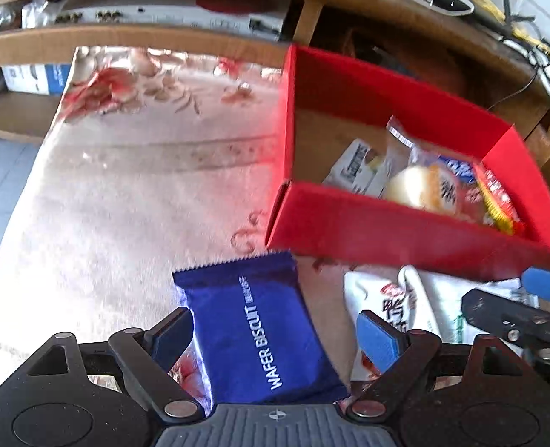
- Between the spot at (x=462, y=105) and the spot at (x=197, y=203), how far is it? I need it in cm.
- 29.2 cm
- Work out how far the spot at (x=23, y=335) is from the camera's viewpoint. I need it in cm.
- 14.2 cm
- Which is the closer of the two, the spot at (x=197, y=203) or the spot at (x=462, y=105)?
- the spot at (x=197, y=203)
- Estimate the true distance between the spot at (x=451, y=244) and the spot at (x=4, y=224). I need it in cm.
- 66.3 cm
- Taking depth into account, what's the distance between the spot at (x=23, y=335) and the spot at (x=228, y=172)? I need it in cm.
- 19.2 cm
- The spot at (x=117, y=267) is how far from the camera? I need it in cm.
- 18.4 cm
